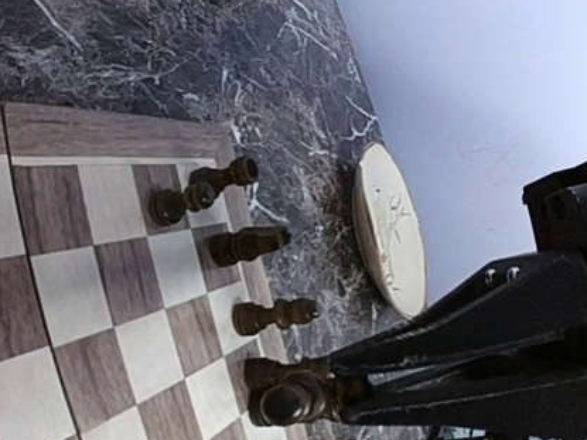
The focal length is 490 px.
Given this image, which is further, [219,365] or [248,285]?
[248,285]

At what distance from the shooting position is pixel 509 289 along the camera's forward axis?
4.81 inches

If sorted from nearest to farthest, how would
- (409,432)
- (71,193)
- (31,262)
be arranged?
(31,262) < (71,193) < (409,432)

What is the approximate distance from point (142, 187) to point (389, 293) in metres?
0.325

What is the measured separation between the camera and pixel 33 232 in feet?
0.470

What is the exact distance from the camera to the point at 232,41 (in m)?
0.352

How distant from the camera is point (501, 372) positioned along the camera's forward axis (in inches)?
4.97

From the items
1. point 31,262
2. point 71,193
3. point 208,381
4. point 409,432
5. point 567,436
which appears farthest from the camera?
point 409,432

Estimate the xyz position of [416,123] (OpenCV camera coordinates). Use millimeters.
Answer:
(194, -149, 736)

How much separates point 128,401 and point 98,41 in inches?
6.91

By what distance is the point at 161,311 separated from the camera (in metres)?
0.189

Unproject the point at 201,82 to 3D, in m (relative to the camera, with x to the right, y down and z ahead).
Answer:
(-0.059, -0.089, 0.301)

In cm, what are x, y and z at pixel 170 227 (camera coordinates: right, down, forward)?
(-5.3, 0.3, 20.6)

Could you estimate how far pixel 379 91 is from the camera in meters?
0.754

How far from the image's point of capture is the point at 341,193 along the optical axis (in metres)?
0.472

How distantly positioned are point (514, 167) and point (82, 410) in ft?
2.248

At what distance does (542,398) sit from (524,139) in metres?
0.639

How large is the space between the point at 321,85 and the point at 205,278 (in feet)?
1.108

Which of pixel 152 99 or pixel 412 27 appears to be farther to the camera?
pixel 412 27

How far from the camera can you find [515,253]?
693 mm

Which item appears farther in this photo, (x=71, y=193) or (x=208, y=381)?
(x=208, y=381)

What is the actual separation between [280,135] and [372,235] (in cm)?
13.5

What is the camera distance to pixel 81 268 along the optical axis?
15.8 centimetres
